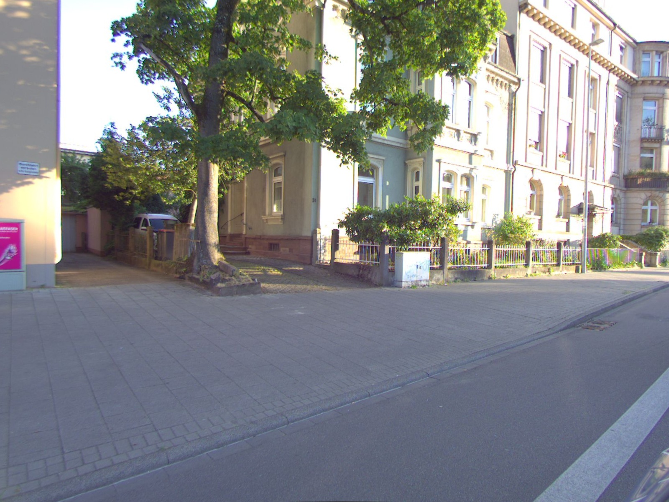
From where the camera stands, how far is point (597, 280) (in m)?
14.9

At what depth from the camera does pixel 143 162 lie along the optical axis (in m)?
11.1

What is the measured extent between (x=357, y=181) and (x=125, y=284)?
10.1 metres

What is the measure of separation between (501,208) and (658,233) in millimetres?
13373

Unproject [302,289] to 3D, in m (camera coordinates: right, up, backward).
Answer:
(-0.79, -0.90, -10.18)

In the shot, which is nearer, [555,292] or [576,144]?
[555,292]

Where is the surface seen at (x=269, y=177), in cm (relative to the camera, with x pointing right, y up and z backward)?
(-266, 288, -1690)

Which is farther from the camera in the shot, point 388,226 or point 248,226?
point 248,226

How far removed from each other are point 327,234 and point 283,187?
2801 mm

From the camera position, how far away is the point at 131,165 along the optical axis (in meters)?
11.6

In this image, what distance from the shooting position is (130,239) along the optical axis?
1638 centimetres

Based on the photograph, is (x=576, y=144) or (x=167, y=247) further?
(x=576, y=144)

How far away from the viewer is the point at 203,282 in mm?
9496

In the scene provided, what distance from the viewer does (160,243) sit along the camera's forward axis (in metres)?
13.8

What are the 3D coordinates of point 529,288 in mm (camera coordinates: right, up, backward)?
(5692, -1047, -12012)

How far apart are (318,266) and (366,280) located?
244 cm

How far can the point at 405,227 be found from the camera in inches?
488

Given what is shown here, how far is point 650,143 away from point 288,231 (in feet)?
102

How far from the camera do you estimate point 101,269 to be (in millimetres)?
13454

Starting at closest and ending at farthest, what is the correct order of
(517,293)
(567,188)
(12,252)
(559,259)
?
(12,252) < (517,293) < (559,259) < (567,188)

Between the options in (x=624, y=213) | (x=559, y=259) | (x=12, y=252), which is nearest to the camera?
(x=12, y=252)

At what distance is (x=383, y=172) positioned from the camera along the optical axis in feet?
53.2

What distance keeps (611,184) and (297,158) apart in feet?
84.0
